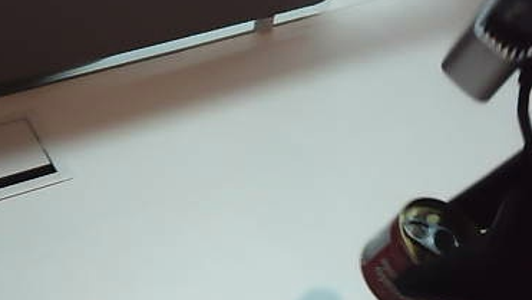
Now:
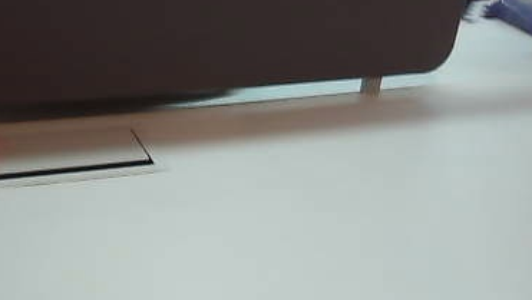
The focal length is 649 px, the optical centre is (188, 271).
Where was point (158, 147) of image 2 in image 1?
[57, 144]
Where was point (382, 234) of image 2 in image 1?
[275, 242]
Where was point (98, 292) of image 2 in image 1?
out of view
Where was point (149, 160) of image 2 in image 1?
[51, 165]
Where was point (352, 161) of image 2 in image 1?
[247, 142]
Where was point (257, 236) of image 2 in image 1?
[163, 261]
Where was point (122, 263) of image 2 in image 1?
out of view
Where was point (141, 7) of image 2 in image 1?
out of view
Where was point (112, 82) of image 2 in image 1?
out of view
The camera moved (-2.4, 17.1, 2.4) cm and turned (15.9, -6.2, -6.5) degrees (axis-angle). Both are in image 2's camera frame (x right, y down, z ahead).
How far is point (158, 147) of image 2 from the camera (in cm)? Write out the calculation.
Same point in image 1: (57, 144)
Lens distortion: small
With the camera's turn undone = (57, 144) rotated by (-15.9, 6.2, 6.5) degrees = (135, 317)
Disparity in y = 317 - 147 = 170 px
Pixels from centre = 317 - 271 = 46 px
Depth = (focal length · move down - pixels from centre · move ahead) / disparity = (649 · 17.1 - 46 · 2.4) / 170 = (11097.9 - 110.4) / 170 = 10987.5 / 170 = 64.6 cm
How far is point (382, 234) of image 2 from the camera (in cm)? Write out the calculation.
Same point in image 1: (275, 242)
Lens distortion: small
With the camera's turn undone = (275, 242) rotated by (-15.9, 6.2, 6.5) degrees = (344, 441)
Disparity in y = 441 - 234 = 207 px
Pixels from centre = 441 - 271 = 170 px
Depth = (focal length · move down - pixels from centre · move ahead) / disparity = (649 · 17.1 - 170 · 2.4) / 207 = (11097.9 - 408) / 207 = 10689.9 / 207 = 51.6 cm
